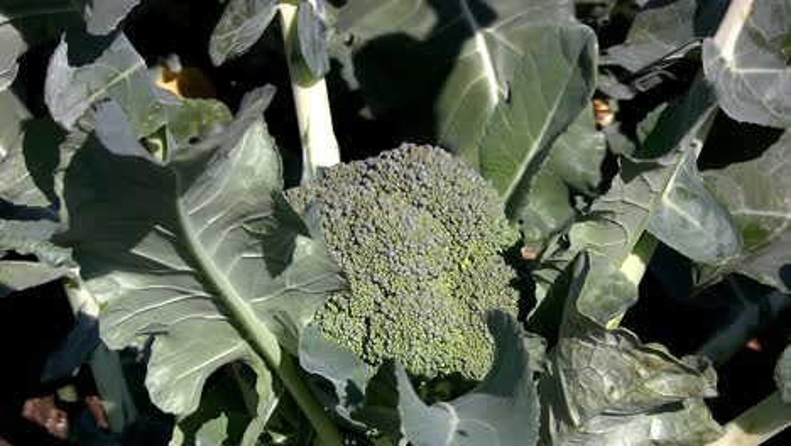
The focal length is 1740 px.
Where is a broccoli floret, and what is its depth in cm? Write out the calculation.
Position in the image: (414, 259)
Edges: (377, 157), (457, 375)
Apparent span = √((457 - 377)² + (375 - 157)²) = 232 px
True span ≈ 14.0 cm
Distance = focal length · true span / apparent span = 1740 · 14.0 / 232 = 105.0 cm
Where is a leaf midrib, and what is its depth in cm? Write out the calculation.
Position in the image: (229, 291)
Edges: (174, 173), (278, 367)
Apparent span = √((278 - 174)² + (367 - 173)²) = 220 px
True span ≈ 13.0 cm
Distance = focal length · true span / apparent span = 1740 · 13.0 / 220 = 102.8 cm
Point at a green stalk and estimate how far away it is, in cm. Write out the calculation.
Position in the image: (103, 362)
Edges: (73, 276), (125, 426)
Apparent span = √((125 - 73)² + (426 - 276)²) = 159 px
True span ≈ 12.4 cm
Distance = focal length · true span / apparent span = 1740 · 12.4 / 159 = 135.7 cm
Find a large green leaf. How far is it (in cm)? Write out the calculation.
Position in the image: (196, 252)
Edges: (102, 124), (294, 384)
Apparent span = √((294 - 102)² + (384 - 124)²) = 323 px
True span ≈ 18.2 cm
Distance = focal length · true span / apparent span = 1740 · 18.2 / 323 = 98.0 cm
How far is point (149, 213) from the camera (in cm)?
93.5
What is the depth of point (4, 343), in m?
1.64
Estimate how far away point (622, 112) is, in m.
1.37
